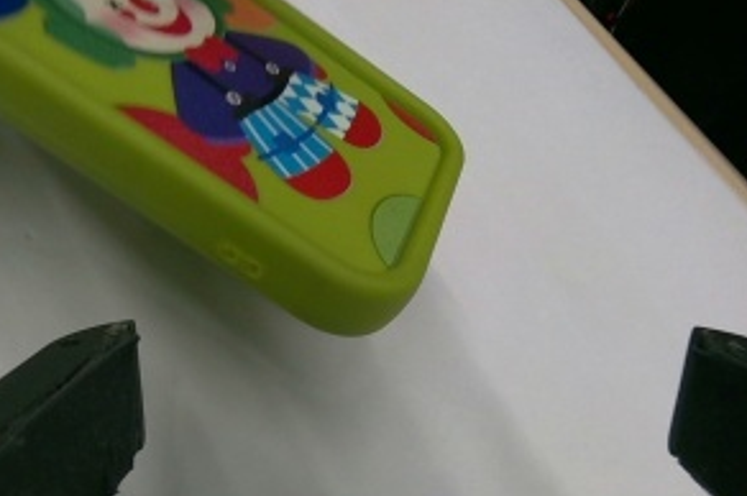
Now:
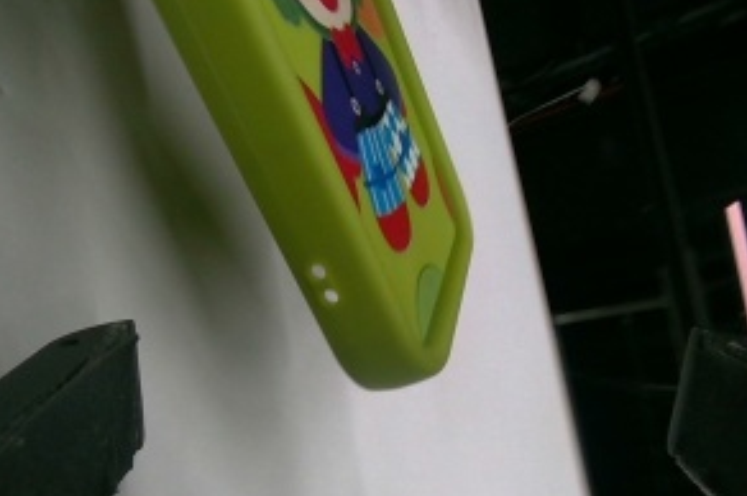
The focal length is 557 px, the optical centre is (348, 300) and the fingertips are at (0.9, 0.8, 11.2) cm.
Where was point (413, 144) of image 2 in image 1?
[342, 97]
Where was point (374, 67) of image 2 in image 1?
[261, 55]
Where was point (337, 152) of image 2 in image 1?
[203, 146]
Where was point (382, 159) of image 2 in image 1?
[287, 128]
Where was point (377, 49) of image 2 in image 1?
[265, 39]
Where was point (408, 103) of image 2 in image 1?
[328, 65]
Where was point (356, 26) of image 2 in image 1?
[226, 33]
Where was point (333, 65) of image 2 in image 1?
[191, 77]
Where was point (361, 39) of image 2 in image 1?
[236, 40]
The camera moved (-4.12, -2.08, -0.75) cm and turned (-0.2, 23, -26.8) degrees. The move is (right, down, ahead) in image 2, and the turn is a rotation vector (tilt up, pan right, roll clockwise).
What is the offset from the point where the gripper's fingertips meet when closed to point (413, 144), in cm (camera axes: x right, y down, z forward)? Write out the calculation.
Same point in image 1: (342, 97)
Lens distortion: small
Corrected for the turn = (342, 97) rotated by (0.2, -23, 26.8) degrees = (216, 51)
Parallax in x = 216 - 413 = -197 px
Pixels from centre = 216 - 348 = -132 px
Depth = (focal length · move right - pixels from centre · move ahead) / parallax = (557 · (-4.12) - (-132) · (-0.75)) / (-197) = (-2294.84 - 99) / (-197) = -2393.84 / (-197) = 12.2 cm
Right of the camera = (x - centre x) · depth / focal length = (413 - 348) · 12.2 / 557 = 1.4 cm
Down from the camera = (y - centre y) · depth / focal length = (144 - 300) · 12.2 / 557 = -3.4 cm
From the fingertips = (right, down, depth) - fingertips = (1.4, -3.4, 12.2) - (0.9, 0.8, 11.2) = (0.5, -4.2, 1.0) cm
Between the fingers? no
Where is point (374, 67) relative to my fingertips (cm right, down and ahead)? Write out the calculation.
Same point in image 1: (261, 55)
Lens distortion: small
Corrected for the turn = (261, 55) rotated by (0.2, -23, 26.8) degrees = (157, -43)
Parallax in x = 157 - 374 = -217 px
Pixels from centre = 157 - 348 = -191 px
Depth = (focal length · move right - pixels from centre · move ahead) / parallax = (557 · (-4.12) - (-191) · (-0.75)) / (-217) = (-2294.84 - 143.25) / (-217) = -2438.09 / (-217) = 11.2 cm
Right of the camera = (x - centre x) · depth / focal length = (374 - 348) · 11.2 / 557 = 0.5 cm
Down from the camera = (y - centre y) · depth / focal length = (67 - 300) · 11.2 / 557 = -4.7 cm
From the fingertips = (right, down, depth) - fingertips = (0.5, -4.7, 11.2) - (0.9, 0.8, 11.2) = (-0.4, -5.5, 0.0) cm
Between the fingers? no
